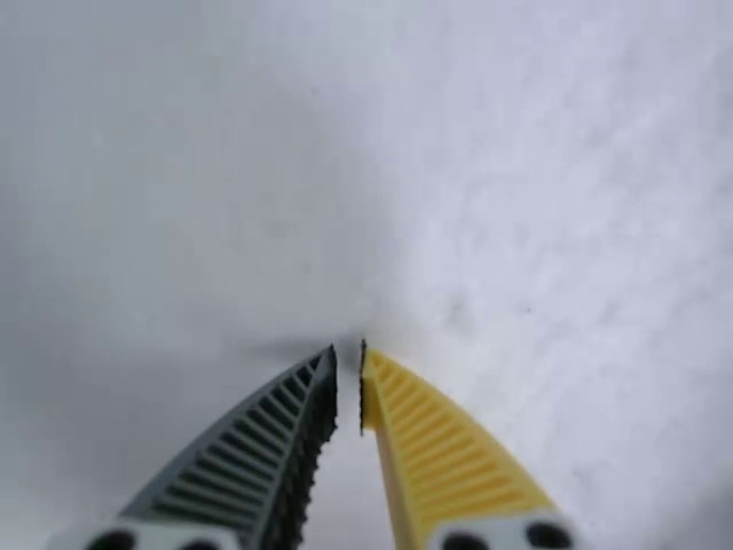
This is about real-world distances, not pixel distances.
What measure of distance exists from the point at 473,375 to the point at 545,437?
0.026 metres

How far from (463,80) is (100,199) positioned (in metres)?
0.089

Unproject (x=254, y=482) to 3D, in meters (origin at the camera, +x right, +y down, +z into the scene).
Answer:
(-0.018, 0.034, 0.086)

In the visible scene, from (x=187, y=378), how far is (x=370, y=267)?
5.6 centimetres

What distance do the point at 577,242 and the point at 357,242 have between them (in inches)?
2.03

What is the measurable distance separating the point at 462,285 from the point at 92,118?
0.094 metres

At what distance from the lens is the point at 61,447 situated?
0.141m

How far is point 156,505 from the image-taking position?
0.263 ft

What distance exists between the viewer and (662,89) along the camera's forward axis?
11.2 centimetres

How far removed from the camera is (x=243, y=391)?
13.5 centimetres

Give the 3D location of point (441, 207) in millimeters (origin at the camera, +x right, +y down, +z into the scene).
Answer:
(18, -16, 121)

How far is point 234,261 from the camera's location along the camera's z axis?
0.414 ft

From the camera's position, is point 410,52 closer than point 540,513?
No

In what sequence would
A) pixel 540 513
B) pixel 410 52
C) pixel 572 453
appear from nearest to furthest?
1. pixel 540 513
2. pixel 410 52
3. pixel 572 453

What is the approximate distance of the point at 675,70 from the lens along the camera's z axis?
0.111 m

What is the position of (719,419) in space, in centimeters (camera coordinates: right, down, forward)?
(8.9, 3.6, 13.0)

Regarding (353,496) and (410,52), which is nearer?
(410,52)

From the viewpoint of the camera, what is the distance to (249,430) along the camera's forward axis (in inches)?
3.84

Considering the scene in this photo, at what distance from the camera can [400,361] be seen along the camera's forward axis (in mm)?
131

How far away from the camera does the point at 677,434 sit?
0.433ft

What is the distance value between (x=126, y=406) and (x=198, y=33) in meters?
0.094

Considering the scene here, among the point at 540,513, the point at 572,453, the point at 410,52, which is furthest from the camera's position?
the point at 572,453
